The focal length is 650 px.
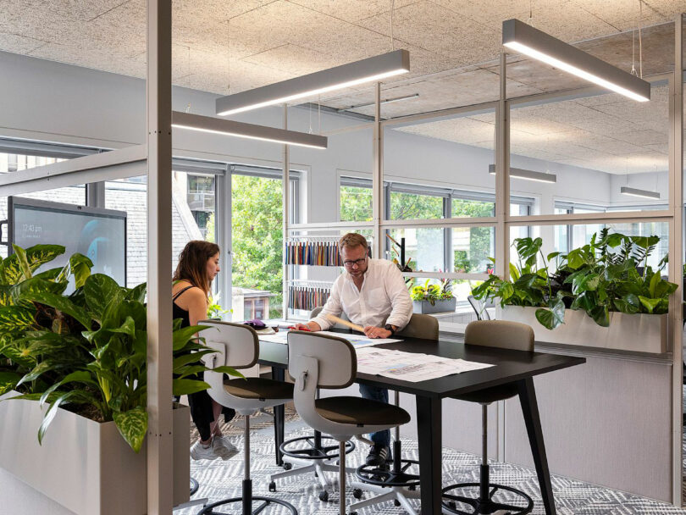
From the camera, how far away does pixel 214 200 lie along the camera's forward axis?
20.0 feet

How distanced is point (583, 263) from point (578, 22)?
1.55 metres

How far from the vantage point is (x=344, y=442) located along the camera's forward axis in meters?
2.79

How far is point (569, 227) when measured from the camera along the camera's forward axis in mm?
11273

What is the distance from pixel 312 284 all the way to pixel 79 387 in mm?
4523

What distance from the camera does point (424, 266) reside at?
845 cm

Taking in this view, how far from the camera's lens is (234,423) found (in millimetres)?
4938

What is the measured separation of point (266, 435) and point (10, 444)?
2.98 metres

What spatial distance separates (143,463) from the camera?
58.4 inches

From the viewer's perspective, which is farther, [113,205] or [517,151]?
[517,151]

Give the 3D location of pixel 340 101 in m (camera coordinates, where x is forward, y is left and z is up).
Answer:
(6.31, 0.03, 1.51)

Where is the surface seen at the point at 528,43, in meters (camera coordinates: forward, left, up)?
(2.67, -0.76, 0.87)

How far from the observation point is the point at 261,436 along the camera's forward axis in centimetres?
457

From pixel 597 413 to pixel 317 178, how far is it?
386 cm

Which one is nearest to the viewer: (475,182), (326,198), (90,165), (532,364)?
(90,165)

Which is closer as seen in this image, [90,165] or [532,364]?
[90,165]

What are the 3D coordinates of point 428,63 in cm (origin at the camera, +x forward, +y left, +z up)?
(495, -65, 146)

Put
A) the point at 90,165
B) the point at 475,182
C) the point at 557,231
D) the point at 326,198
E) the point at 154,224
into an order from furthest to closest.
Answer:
the point at 557,231 → the point at 475,182 → the point at 326,198 → the point at 90,165 → the point at 154,224

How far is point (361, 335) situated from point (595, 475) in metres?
1.52

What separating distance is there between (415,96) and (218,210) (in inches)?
82.8

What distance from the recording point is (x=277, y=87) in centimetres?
374

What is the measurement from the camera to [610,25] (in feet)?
13.5

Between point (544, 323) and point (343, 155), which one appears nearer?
point (544, 323)
